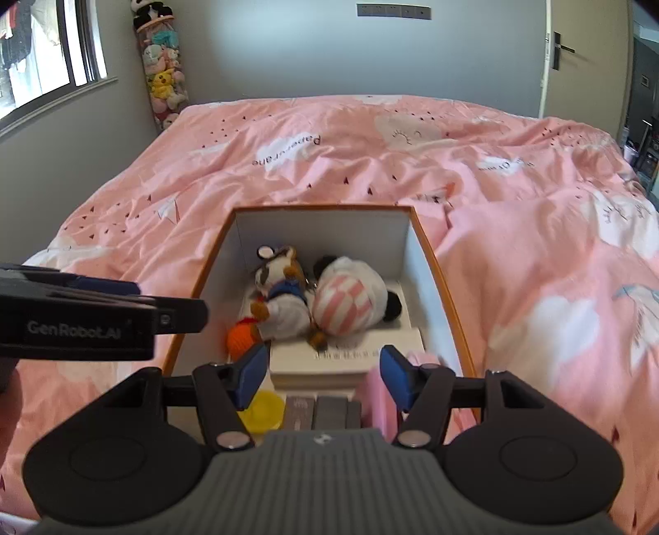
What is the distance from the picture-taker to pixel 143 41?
1322 millimetres

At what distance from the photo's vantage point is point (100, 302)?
0.284 feet

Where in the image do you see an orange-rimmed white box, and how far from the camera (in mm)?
(424,243), 302 mm

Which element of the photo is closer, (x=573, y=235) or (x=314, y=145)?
(x=573, y=235)

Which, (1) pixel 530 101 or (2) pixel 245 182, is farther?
(1) pixel 530 101

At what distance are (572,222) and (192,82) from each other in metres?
2.267

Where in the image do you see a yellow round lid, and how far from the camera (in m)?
(264, 412), 0.264 m

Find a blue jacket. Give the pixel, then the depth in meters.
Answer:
(284, 288), 0.320 meters

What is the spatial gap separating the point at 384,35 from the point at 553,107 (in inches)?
44.45

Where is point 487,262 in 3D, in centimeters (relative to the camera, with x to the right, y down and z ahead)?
(19.0, -1.9, 32.3)

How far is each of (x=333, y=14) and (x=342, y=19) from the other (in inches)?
2.63

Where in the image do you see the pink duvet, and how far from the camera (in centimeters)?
[412, 157], 66.6 centimeters

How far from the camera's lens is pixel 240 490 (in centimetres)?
4.2

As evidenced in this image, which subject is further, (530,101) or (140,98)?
(140,98)

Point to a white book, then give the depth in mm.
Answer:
(346, 358), 300 mm

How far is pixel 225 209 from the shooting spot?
51.9cm

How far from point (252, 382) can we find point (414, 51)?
1.987 meters

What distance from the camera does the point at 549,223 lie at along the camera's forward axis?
0.345 m

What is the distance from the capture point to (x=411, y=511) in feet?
0.122

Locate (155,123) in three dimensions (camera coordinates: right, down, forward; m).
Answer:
(-1.188, -1.096, 1.758)

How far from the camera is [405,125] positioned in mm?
759

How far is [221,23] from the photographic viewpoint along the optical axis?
4.607 feet

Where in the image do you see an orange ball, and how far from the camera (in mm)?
(243, 338), 302 mm
